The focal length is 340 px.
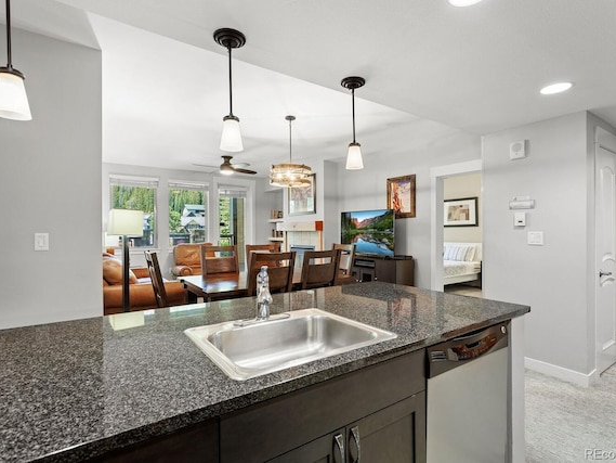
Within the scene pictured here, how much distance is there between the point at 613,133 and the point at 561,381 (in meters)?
2.28

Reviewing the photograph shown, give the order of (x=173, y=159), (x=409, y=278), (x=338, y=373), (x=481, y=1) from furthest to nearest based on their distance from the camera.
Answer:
1. (x=173, y=159)
2. (x=409, y=278)
3. (x=481, y=1)
4. (x=338, y=373)

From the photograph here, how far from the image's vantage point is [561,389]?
8.86 feet

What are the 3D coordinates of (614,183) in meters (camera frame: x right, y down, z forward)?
(2.88, -0.45, 3.18)

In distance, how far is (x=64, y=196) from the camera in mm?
2249

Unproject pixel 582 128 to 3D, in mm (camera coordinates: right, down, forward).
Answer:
(2223, -831, 2735)

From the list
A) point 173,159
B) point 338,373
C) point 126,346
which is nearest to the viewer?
point 338,373

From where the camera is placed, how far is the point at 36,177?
2167mm

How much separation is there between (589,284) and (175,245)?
634 centimetres

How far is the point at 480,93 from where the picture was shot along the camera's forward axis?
241 centimetres

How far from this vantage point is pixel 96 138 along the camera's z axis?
2368 mm

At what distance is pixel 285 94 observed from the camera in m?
3.10

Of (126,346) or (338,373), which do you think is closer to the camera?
(338,373)

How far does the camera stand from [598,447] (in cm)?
200

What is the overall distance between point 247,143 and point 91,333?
3903mm

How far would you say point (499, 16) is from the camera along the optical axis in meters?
1.55

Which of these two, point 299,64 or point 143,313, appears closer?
point 143,313

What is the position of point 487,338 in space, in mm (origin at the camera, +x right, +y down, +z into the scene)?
(762, 455, 1434)

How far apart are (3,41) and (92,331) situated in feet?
6.66

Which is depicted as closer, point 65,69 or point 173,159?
point 65,69

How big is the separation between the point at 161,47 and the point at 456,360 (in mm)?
2558

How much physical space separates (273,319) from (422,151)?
3907 mm

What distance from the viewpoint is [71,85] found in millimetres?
2280
